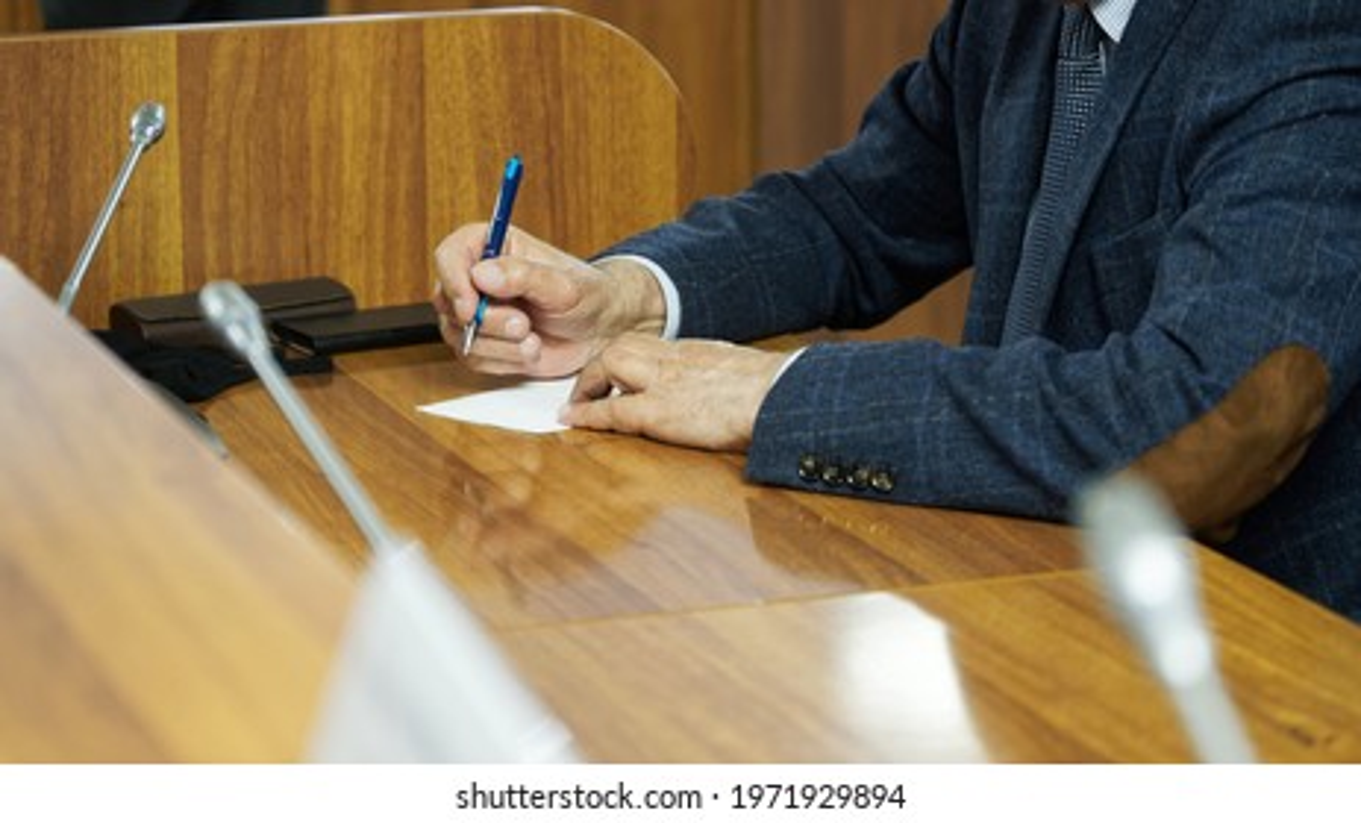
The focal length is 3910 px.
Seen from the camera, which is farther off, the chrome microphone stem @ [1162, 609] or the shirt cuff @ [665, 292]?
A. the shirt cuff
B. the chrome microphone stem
A
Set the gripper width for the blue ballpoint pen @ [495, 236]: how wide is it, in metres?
0.01 metres
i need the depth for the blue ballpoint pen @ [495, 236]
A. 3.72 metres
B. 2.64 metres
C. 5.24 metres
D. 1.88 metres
B
